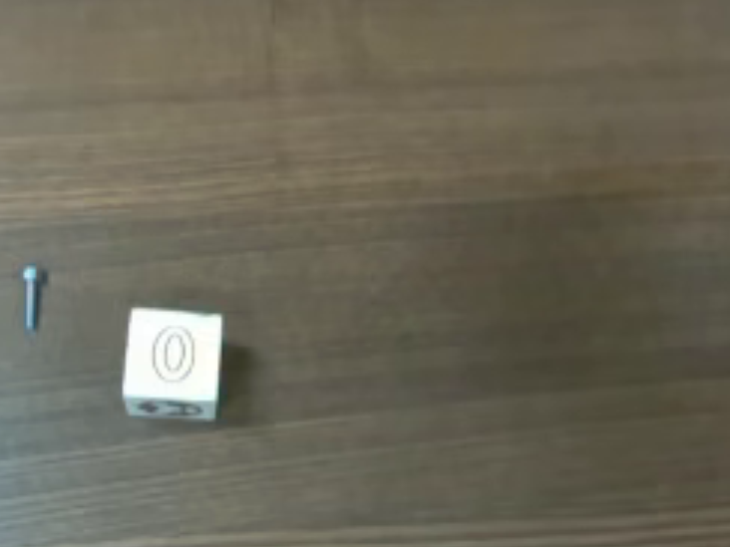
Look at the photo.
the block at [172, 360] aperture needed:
3.0 centimetres.
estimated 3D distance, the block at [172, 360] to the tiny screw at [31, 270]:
7.0 centimetres.
